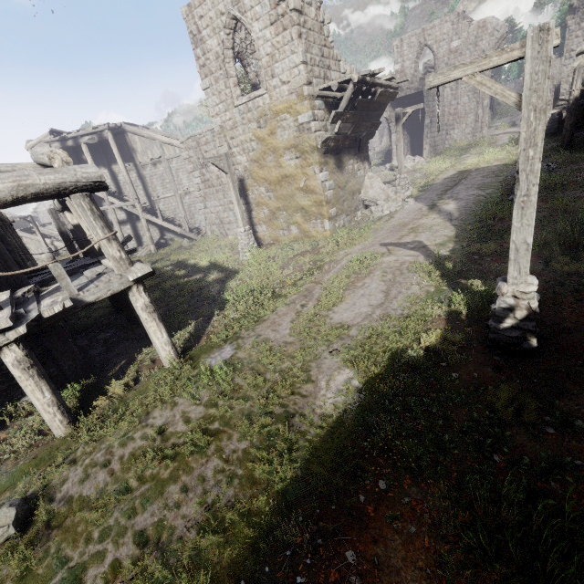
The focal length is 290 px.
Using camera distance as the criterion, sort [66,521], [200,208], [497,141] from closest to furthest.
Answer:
1. [66,521]
2. [200,208]
3. [497,141]

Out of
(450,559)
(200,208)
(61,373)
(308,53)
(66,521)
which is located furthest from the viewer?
(200,208)

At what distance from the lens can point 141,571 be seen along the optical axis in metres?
3.39

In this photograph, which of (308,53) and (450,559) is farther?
(308,53)

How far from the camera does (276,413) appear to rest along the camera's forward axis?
5.12 metres

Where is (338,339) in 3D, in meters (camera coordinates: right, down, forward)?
(1.07, 1.09, 6.65)

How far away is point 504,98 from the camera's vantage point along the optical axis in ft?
13.7

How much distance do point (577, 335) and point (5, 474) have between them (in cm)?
1101

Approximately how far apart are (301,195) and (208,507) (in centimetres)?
1295

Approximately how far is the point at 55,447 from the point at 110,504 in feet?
8.00

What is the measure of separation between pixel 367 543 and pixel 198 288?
11.6 meters

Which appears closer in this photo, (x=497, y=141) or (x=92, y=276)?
(x=92, y=276)

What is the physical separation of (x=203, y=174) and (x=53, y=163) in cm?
1448

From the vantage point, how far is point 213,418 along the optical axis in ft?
17.7

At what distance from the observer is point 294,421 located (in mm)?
4875

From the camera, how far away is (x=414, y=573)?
2.97 m

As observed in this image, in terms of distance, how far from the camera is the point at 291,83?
12.2 meters

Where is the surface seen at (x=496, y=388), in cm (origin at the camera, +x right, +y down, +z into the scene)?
(316, 148, 450)

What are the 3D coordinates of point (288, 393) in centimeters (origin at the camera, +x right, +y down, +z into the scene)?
(-6, 191, 549)

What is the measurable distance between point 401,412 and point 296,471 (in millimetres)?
1885

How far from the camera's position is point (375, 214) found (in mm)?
16078

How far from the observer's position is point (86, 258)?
10656 millimetres

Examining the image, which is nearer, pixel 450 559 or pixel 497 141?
pixel 450 559
